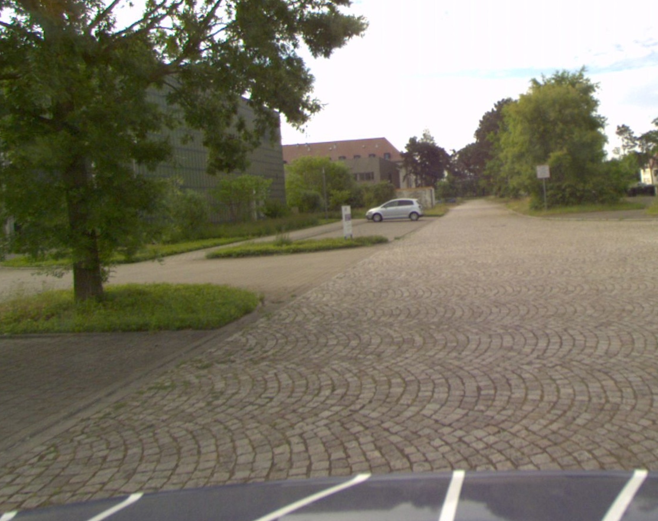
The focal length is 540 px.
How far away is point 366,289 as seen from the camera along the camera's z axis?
1024 cm

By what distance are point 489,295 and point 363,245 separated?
9.94m

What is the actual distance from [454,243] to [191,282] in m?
8.35

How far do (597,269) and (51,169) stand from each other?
29.6ft

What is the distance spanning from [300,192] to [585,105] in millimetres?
34170

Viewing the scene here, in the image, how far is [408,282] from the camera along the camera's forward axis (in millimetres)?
10465

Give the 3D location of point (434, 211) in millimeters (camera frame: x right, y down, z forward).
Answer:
(10251, -4573, 49966)

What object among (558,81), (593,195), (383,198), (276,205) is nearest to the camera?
(593,195)

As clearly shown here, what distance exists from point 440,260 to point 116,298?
7002 millimetres

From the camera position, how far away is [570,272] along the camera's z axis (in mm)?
9516

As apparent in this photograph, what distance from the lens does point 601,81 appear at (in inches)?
1400

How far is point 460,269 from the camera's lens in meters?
11.6

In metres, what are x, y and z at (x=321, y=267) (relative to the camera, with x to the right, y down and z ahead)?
(0.00, 0.16, 13.92)

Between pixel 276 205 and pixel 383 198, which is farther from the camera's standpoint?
pixel 383 198

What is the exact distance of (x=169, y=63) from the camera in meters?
8.22

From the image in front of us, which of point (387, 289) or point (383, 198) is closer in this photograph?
point (387, 289)

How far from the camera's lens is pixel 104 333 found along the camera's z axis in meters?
7.82

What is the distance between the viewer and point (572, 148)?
97.8ft

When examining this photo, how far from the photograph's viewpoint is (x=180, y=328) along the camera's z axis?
7507 millimetres

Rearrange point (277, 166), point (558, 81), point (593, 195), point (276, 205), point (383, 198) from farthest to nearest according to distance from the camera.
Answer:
point (277, 166), point (383, 198), point (276, 205), point (558, 81), point (593, 195)

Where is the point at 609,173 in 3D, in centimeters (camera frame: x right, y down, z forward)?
(1781, -537, 3074)

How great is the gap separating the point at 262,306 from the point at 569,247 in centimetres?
860

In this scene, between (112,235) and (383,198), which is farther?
(383,198)
